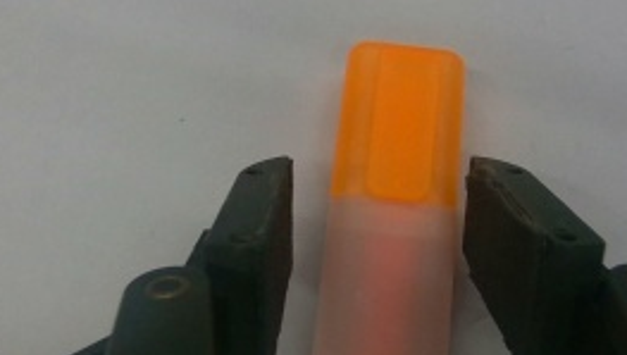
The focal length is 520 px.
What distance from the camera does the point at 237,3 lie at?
0.431 ft

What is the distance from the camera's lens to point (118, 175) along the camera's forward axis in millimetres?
122

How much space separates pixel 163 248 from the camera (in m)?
0.117

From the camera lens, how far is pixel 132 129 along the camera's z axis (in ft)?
0.407

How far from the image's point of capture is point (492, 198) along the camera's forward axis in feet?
0.271

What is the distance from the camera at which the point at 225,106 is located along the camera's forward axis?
125 millimetres

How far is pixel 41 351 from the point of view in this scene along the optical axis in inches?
4.43

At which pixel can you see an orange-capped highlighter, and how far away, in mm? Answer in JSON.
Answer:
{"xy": [401, 127], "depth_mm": 111}

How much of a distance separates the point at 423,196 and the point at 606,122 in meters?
0.059

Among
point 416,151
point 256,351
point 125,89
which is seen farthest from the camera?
point 125,89

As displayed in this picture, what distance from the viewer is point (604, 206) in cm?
11.6

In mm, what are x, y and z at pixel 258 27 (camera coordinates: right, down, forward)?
(-14, -38, 130)

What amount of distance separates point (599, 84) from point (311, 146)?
0.236 feet

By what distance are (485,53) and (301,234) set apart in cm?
6.3

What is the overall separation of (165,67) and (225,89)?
0.052ft

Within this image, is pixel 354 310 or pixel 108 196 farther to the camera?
pixel 108 196

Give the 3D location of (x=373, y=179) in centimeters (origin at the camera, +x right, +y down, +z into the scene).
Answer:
(1.2, 0.0, 10.7)

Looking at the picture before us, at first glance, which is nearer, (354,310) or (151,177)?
(354,310)
